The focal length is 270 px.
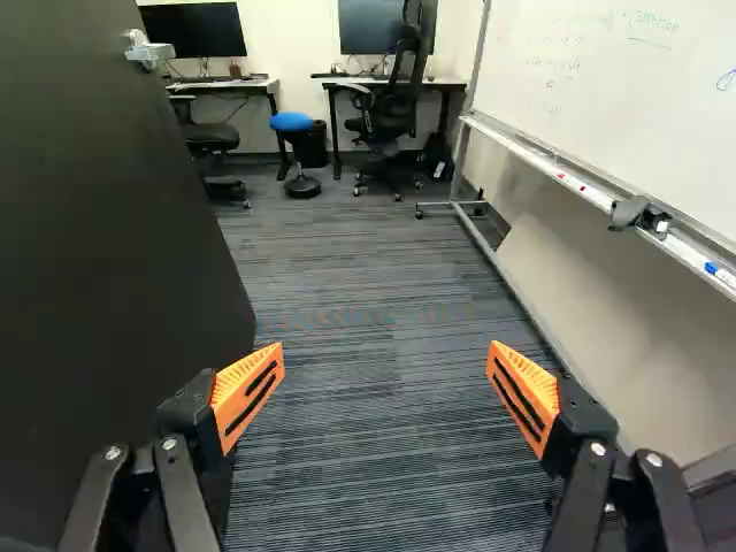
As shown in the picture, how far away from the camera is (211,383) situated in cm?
13.4

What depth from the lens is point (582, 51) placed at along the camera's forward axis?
0.86m

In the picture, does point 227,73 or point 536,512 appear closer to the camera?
point 536,512

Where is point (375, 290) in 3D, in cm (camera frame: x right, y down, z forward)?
(-1.4, 1.2, 147.8)

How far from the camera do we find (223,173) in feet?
9.08

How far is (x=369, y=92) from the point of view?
1.86m

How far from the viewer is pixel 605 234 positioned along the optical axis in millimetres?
973

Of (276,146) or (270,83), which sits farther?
(276,146)

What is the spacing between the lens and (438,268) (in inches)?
63.89

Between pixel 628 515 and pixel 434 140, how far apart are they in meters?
3.20

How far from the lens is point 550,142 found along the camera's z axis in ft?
3.38

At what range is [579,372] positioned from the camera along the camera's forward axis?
1.04m

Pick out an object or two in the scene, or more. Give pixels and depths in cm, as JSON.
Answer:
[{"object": "blue stool", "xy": [293, 122], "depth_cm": 196.1}, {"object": "dark door", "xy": [105, 265], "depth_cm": 41.4}, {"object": "whiteboard", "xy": [610, 104], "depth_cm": 77.8}]

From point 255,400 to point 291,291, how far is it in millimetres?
1365

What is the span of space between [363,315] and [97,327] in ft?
3.33

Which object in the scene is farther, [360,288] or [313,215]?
[313,215]

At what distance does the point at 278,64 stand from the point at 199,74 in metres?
0.72

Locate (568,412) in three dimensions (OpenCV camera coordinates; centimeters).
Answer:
(8.3, 5.4, 11.7)
